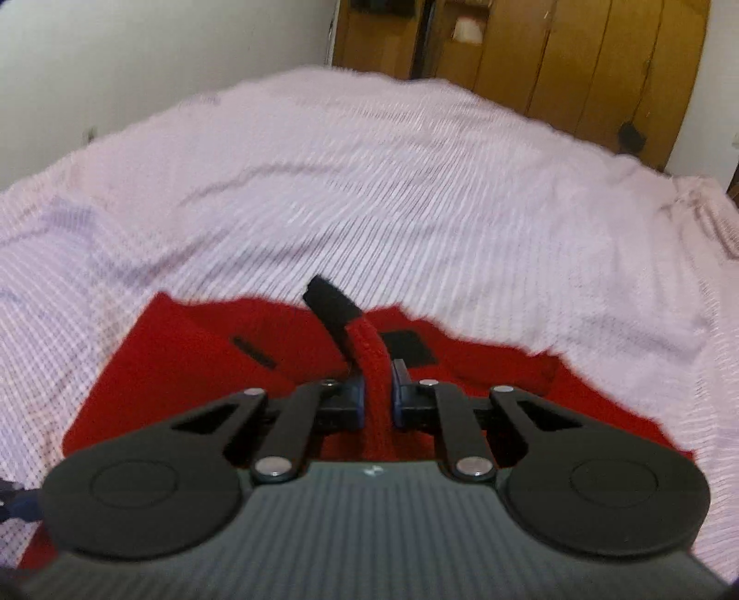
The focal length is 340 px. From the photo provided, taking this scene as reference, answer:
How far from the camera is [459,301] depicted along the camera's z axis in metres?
0.29

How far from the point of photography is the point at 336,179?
1.402 feet

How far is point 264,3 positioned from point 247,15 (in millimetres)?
201

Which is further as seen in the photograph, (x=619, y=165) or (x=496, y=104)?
(x=496, y=104)

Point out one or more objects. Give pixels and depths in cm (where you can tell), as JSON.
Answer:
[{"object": "white wall", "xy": [138, 69], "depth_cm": 120.2}, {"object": "black cuff", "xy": [330, 300]}, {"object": "red garment", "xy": [372, 364]}]

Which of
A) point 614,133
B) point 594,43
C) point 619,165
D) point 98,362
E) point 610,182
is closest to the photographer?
point 98,362

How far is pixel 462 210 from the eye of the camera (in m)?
0.41

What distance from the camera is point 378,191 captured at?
0.42m

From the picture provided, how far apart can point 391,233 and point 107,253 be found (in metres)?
0.29

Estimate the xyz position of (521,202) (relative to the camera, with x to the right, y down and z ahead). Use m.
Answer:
(0.211, -0.129, 0.462)

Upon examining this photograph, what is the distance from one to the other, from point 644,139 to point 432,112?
221.1cm

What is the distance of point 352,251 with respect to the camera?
12.68 inches

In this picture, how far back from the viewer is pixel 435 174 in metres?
0.49

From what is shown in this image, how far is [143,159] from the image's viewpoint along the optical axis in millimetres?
427

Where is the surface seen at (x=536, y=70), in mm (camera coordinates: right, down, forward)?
(1121, -1552, 1873)

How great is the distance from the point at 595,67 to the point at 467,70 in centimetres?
98.0

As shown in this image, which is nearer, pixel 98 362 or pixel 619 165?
pixel 98 362

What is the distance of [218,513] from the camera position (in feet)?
0.14
